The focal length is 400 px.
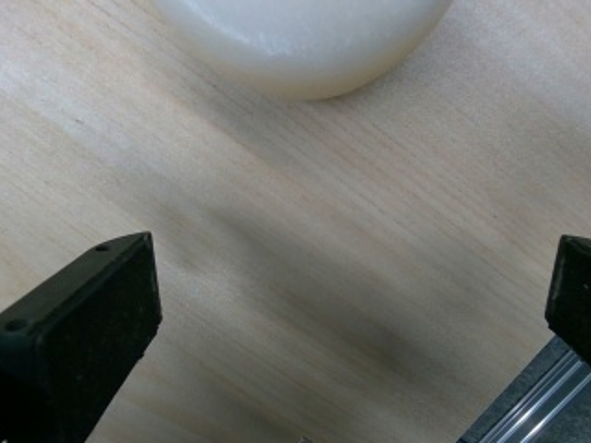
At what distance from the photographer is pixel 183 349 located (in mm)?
129

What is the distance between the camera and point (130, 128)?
111 mm

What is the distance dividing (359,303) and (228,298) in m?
0.040

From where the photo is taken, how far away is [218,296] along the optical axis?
123 mm

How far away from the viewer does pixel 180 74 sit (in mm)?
107

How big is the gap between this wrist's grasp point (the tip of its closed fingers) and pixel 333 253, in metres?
0.008

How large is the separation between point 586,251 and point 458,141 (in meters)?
0.046

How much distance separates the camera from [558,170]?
0.109 m

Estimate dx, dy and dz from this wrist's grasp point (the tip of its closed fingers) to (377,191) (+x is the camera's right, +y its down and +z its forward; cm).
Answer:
(0.8, -1.5, 0.1)

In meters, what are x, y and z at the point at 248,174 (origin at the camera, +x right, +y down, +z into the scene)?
(-0.013, -0.013, 0.113)

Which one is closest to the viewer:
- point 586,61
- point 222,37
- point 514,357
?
point 222,37

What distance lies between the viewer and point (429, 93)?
0.105 meters

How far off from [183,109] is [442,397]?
0.120 meters

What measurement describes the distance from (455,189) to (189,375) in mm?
101

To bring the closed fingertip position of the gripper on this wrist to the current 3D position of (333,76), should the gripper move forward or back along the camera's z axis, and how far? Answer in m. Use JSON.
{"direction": "back", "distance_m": 0.036}

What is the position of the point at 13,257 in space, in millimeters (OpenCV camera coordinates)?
(-83, 11, 122)

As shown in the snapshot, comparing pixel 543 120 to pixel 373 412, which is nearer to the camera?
pixel 543 120

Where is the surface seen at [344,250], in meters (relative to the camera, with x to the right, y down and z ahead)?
(0.015, 0.008, 0.118)

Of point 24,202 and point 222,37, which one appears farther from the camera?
point 24,202

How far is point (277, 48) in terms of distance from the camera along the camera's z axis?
2.85 inches

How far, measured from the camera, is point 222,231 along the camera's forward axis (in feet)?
0.386

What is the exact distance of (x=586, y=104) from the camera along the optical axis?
104mm

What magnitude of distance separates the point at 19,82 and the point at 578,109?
15.0 centimetres

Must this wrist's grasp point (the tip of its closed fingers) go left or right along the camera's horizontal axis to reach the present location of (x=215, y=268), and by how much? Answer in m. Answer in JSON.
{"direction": "left", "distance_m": 0.039}

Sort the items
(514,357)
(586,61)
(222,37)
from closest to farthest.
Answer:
(222,37)
(586,61)
(514,357)

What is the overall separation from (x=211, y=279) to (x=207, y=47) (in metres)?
0.069

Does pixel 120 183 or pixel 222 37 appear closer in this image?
pixel 222 37
